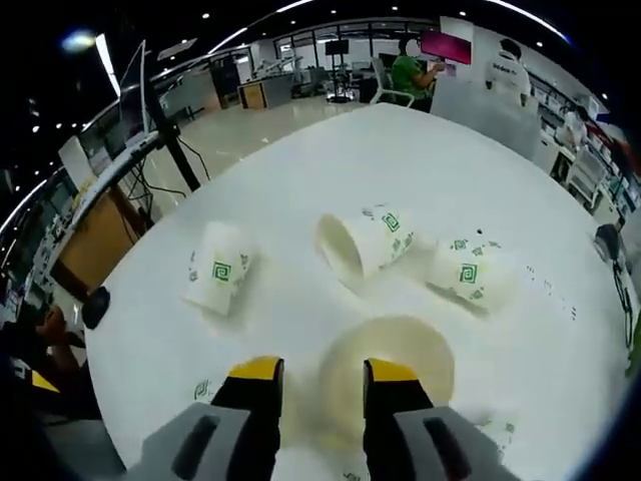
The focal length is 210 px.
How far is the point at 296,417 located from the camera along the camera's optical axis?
140 mm

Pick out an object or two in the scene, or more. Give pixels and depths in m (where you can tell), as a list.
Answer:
- mouse [95,306]
- open-mouthed cup [401,346]: 0.158 m

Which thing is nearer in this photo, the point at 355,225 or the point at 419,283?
the point at 355,225

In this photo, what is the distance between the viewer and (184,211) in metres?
0.333

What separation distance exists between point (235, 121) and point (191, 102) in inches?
87.30

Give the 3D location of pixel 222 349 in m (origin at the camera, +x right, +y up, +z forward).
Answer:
(-0.100, -0.094, 0.182)

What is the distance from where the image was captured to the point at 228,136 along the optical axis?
276.3cm

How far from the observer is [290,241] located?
0.843 feet

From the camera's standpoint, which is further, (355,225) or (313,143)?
(313,143)

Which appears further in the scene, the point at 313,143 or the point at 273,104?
the point at 273,104

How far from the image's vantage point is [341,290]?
0.211 m

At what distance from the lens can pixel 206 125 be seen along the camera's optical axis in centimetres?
372.0

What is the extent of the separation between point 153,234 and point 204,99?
611.3 centimetres

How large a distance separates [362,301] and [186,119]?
6415 millimetres

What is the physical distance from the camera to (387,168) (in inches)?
13.32

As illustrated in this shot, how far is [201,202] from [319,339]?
326 mm

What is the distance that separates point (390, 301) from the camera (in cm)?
19.8

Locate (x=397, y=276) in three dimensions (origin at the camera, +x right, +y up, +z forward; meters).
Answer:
(0.080, -0.021, 0.213)
